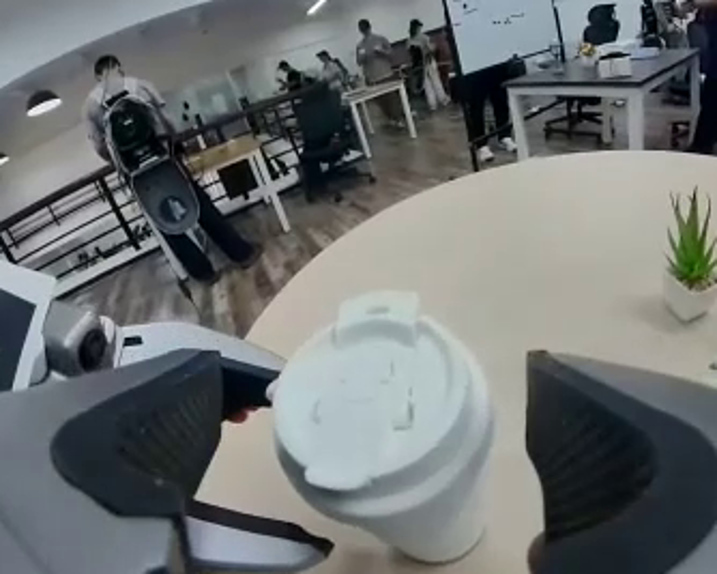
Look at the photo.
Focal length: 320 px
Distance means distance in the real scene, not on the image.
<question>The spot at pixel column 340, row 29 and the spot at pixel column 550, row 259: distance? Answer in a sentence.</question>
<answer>The vector from the spot at pixel column 340, row 29 to the spot at pixel column 550, row 259 has a length of 454.1 cm.</answer>
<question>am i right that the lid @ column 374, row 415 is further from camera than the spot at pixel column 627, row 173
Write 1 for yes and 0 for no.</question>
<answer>0</answer>
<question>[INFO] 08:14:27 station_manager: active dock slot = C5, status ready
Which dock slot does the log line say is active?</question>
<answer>The active dock slot is C5.</answer>
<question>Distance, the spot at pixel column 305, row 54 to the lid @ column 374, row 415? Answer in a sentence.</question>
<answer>Measured point to point, the spot at pixel column 305, row 54 and the lid @ column 374, row 415 are 457.4 cm apart.</answer>
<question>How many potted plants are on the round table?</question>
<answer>One potted plant</answer>
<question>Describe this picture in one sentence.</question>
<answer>A white lidded cup stands on a round pale table between two dark gripper fingers, with a small potted plant to the right and people and desks in an office-like room behind.</answer>
